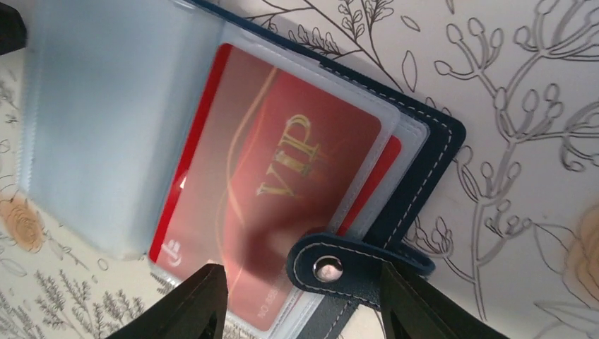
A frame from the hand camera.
Let me know the depth of the spot at (19, 316). [centimeters] -> 18.0 cm
Estimate how far the card holder seen at (432, 152) lies from the red card seen at (282, 183) in the physical scene. [centimeters] -> 4.5 cm
From this vantage point, how far off is the spot at (170, 136) (centimeters)? -> 10.1 cm
Is the card holder seen at (432, 152) less than 4 cm away from where the picture was taken? Write 1 for yes and 0 for no. -> 0
Depth to the red card seen at (282, 183), please. [centimeters] -> 9.5 cm
How much distance separates the camera from the spot at (210, 159) (centimeters)? -> 9.9 cm
Compute the depth of the spot at (509, 248) in camera coordinates. [centimeters] -> 8.9 cm
